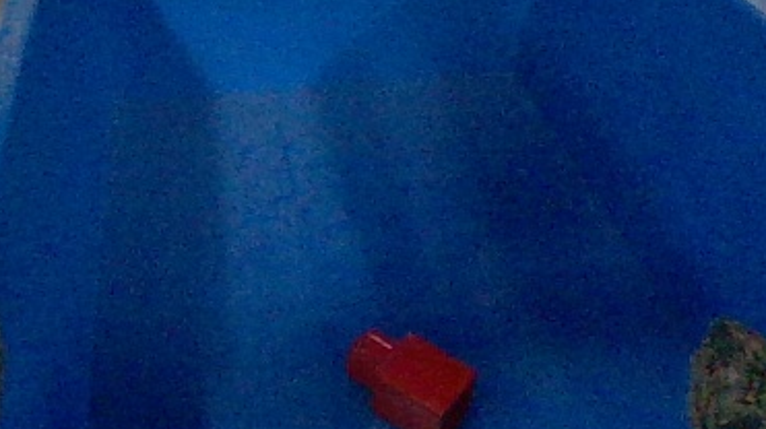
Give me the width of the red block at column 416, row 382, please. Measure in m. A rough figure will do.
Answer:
0.06 metres wide.
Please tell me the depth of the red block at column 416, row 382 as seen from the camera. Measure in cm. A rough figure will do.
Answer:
About 38 centimetres from the camera.
